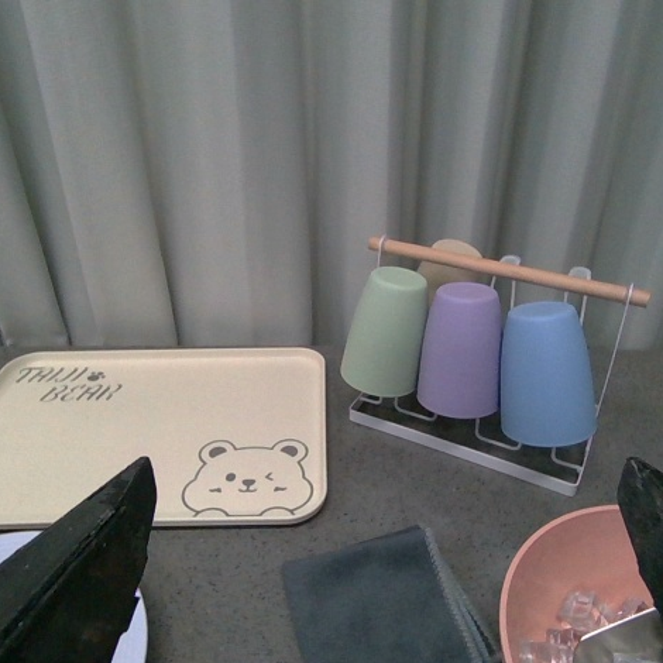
**Question:** Suppose you drive the end effector forward by 20 centimetres. Would you still come up short of the pink bowl seen at (x=556, y=594)? Write 1 for yes and 0 for no.
**Answer:** 0

**Question:** The pink bowl seen at (x=556, y=594), relative to the gripper: left side or right side?
**Answer:** Right.

**Question:** If I want the jaws centered on the pink bowl seen at (x=556, y=594) vertically in the wrist view, how far up or down do I go? Use cm. Roughly is fine.
**Answer:** Down: 25 centimetres.

